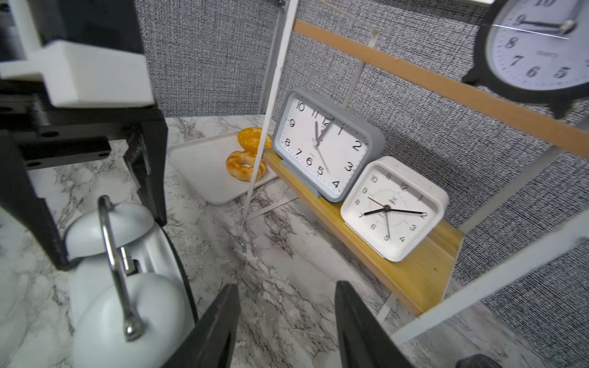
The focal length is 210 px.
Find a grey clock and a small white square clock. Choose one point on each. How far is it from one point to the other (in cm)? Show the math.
Grey clock: pixel (326, 143), depth ≈ 28.0 cm
Small white square clock: pixel (393, 207), depth ≈ 23.3 cm
Difference in the image plane ≈ 10.1 cm
Depth difference = 28.0 - 23.3 = 4.7 cm
Distance = √(difference in the image plane² + depth difference²) = √(10.1² + 4.7²) = 11.1 cm
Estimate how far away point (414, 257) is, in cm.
26.1
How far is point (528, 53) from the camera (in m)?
0.169
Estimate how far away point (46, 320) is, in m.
0.242
